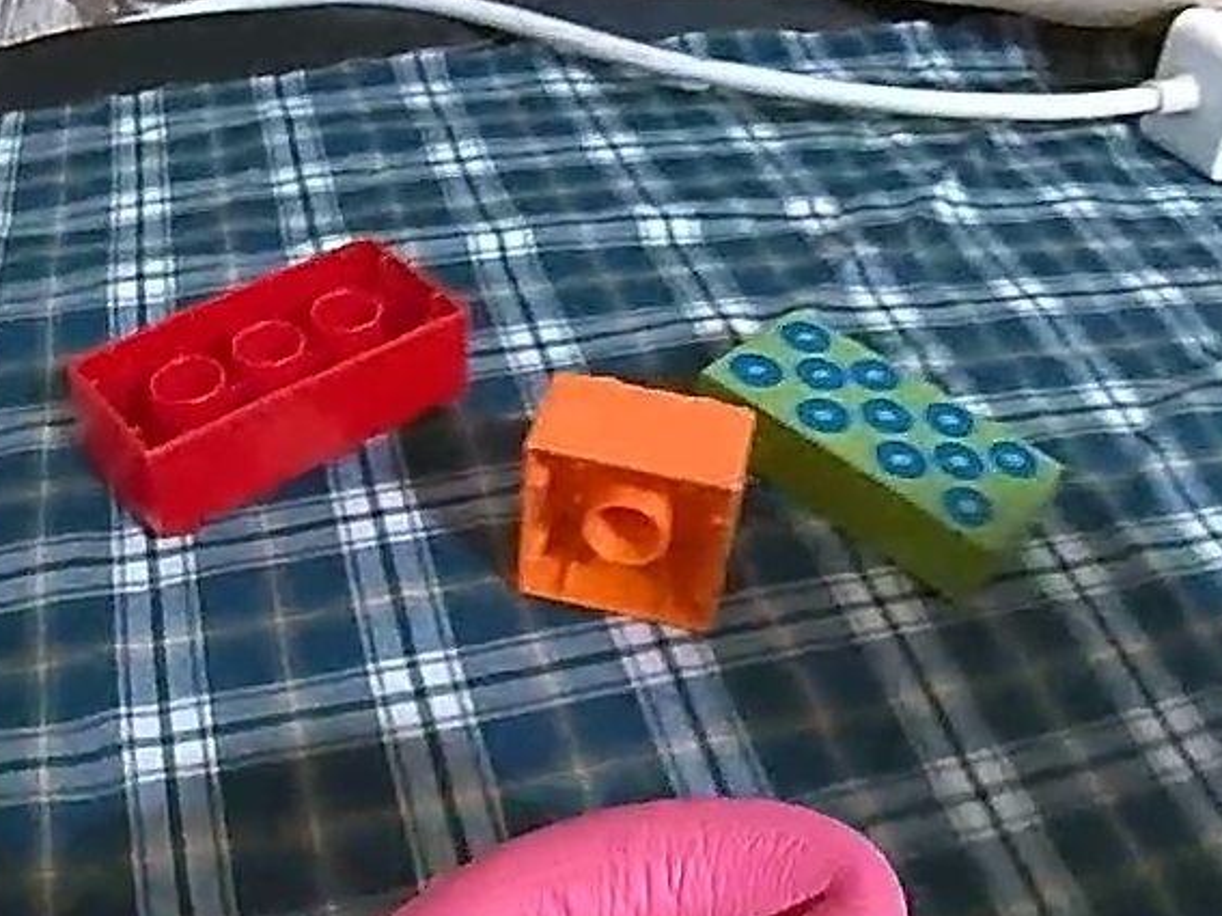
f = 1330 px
Input: Which way, left or right, should the orange block located at (632, 486) be dragged across the image to reach the spotted green brick located at (919, 475)?
Output: right
Input: Is the width of the orange block located at (632, 486) over 20 millimetres?
Output: yes
